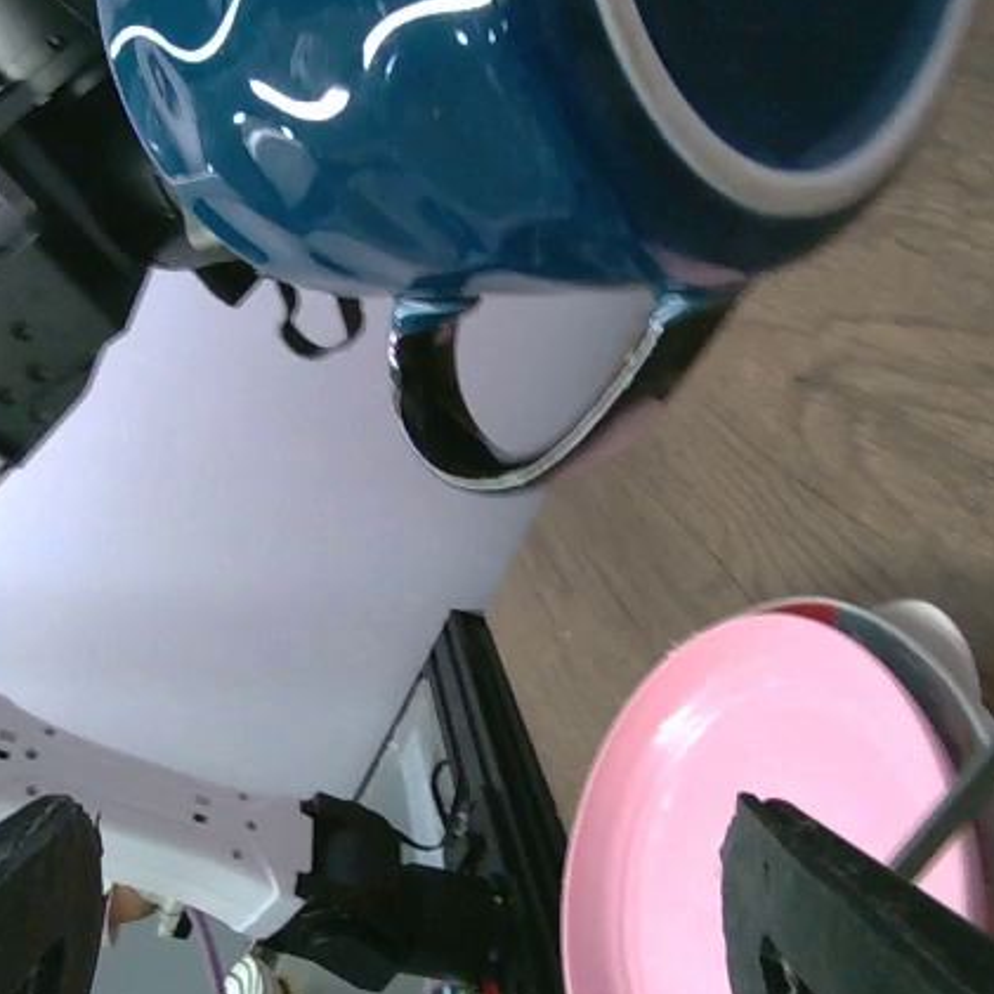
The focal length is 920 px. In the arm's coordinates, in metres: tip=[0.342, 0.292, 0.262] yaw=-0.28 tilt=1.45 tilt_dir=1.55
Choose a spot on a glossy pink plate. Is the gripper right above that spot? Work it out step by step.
Glossy pink plate: at (773, 707)
Going straight down, the gripper lands: right of the picture
Offset right in the picture ≈ -0.130 m
Offset up in the picture ≈ 0.180 m
Picture right, in the arm's axes = (cos(yaw), sin(yaw)) = (cos(-0.28), sin(-0.28)) = (0.961, -0.276)
Picture up, in the arm's axes = (-sin(yaw), cos(yaw)) = (0.276, 0.961)
Move = offset right * picture right + offset up * picture up = -0.130 * (0.961, -0.276) + 0.180 * (0.276, 0.961) = (-0.075, 0.209) m
Target = tip + move = (0.342, 0.292) + (-0.075, 0.209) = (0.267, 0.501) m
Distance to move = sqrt((-0.075)^2 + 0.209^2) = 0.222 m
Lined up (within 0.02 m)? 0.222 >= 0.02, so no
